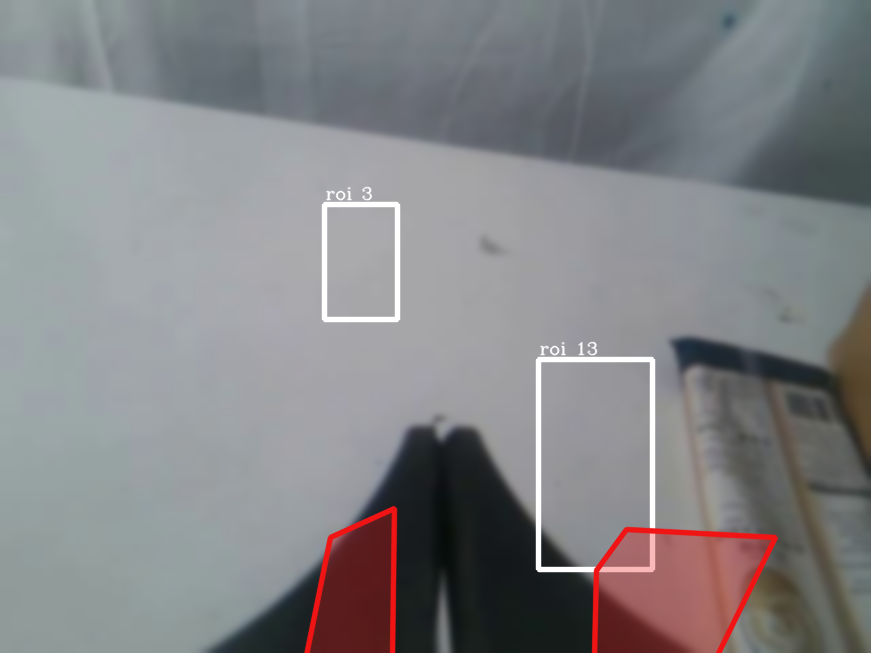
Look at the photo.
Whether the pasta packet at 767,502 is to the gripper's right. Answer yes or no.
Yes.
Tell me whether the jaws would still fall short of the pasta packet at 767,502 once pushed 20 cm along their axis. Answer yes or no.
No.
